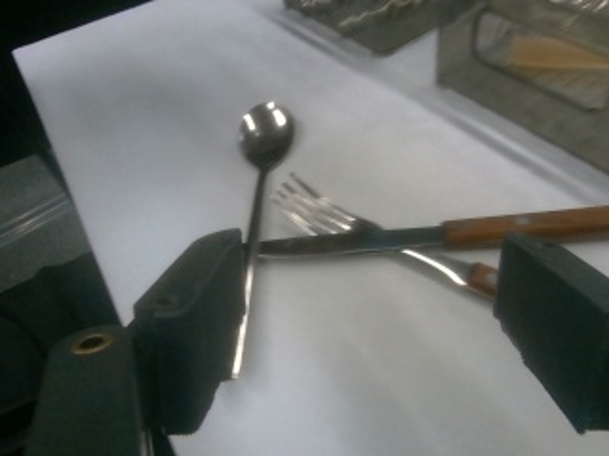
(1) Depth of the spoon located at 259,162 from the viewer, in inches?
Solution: 10.2 inches from the camera.
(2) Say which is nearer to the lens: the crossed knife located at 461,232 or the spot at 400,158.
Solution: The crossed knife located at 461,232 is the nearer one.
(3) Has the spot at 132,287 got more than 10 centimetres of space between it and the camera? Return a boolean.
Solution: True
